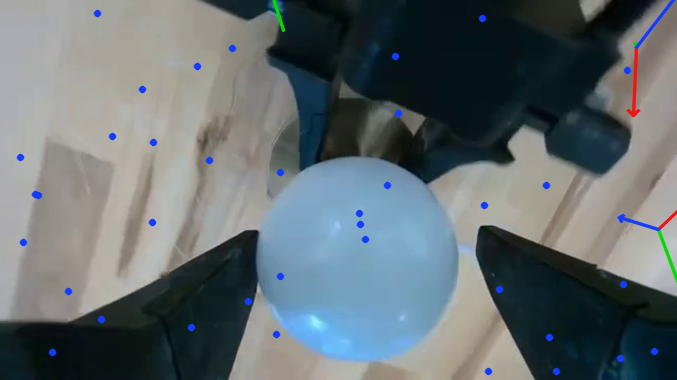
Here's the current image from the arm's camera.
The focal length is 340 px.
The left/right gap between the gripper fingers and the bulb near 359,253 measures 4 millimeters left.
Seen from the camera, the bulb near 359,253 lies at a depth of 96 millimeters.
